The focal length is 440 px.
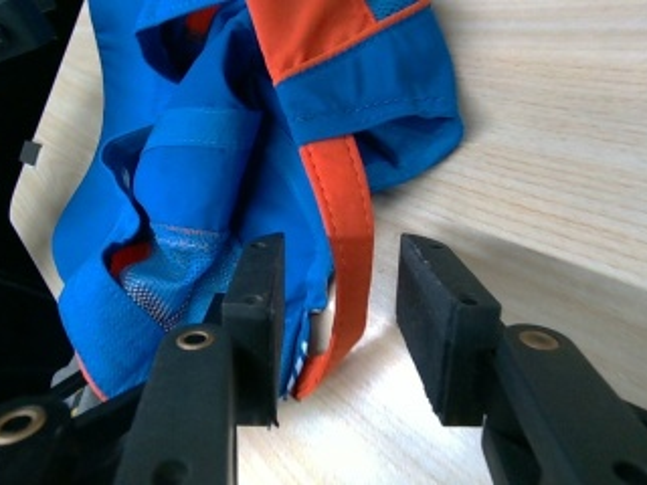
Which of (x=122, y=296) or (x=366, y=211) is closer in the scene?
(x=366, y=211)

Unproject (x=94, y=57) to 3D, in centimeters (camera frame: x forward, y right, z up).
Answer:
(33.8, -18.2, 14.7)

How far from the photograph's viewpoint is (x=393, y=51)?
11.7cm

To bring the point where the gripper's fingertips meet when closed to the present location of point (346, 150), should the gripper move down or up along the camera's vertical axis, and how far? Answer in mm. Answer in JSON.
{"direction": "up", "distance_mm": 33}

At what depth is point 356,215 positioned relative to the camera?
0.107 meters

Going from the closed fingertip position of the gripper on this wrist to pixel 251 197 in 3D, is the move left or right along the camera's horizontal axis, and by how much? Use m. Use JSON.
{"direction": "left", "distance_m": 0.032}

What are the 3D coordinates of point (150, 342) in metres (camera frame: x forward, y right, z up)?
(0.157, -0.063, -0.036)

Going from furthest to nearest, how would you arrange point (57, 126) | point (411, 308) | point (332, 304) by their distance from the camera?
point (57, 126)
point (332, 304)
point (411, 308)

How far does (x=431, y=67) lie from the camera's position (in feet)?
0.400

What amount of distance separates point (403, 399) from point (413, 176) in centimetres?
6.4

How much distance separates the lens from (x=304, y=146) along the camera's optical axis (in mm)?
114

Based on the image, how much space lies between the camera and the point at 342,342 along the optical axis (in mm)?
120

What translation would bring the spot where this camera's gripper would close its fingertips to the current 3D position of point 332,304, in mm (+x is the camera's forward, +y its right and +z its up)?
(27, -1, -11)

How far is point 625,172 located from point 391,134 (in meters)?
0.058

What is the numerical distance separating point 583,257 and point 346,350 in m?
0.063

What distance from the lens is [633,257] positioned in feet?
0.315

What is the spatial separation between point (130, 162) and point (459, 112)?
14.3cm

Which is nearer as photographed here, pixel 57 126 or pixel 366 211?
pixel 366 211

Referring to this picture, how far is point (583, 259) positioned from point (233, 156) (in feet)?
0.360

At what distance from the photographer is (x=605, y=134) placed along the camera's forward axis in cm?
10.4

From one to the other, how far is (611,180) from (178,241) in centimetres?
13.1

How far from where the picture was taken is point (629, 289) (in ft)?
0.313

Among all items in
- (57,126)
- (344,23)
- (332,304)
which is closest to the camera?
(344,23)

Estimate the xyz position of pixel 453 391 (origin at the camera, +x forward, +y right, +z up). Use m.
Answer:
(0.076, 0.022, -0.025)

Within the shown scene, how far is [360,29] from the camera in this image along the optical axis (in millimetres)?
116

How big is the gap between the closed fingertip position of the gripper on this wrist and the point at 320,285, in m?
0.029

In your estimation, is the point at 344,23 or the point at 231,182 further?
the point at 231,182
